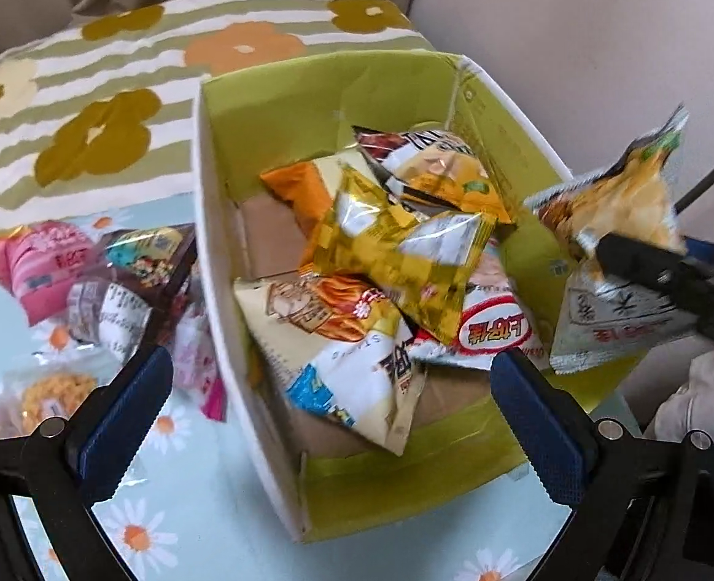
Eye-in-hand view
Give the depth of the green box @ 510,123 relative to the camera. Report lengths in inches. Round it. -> 11 in.
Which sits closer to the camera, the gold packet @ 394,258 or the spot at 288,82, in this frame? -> The gold packet @ 394,258.
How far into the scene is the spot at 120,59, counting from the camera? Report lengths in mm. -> 670 mm.
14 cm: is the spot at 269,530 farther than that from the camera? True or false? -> True.
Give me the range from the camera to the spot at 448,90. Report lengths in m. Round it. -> 0.33 m.
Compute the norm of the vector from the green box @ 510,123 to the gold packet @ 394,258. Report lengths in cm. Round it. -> 17 cm.
